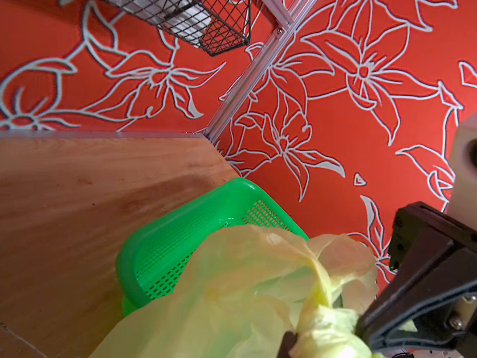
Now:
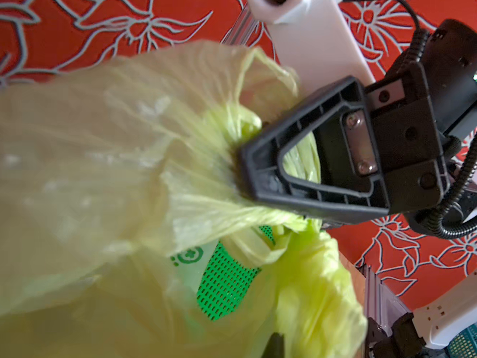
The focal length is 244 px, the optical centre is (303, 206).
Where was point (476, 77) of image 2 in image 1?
moved
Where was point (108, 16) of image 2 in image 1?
[134, 67]
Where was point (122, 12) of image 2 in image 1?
[147, 64]
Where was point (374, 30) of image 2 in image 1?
[369, 83]
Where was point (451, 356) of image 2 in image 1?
out of view
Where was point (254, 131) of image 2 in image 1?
moved
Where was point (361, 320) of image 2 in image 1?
moved
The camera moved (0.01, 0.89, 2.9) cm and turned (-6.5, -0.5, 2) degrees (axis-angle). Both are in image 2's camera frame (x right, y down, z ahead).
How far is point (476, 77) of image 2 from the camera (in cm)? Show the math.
Same point in image 1: it moved, so can't triangulate
Depth by eye: about 16.4 cm
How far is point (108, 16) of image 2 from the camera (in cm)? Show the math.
Same point in image 1: (134, 67)
Lens distortion: small, but non-square pixels can throw off triangulation
Depth by eye: about 38.8 cm
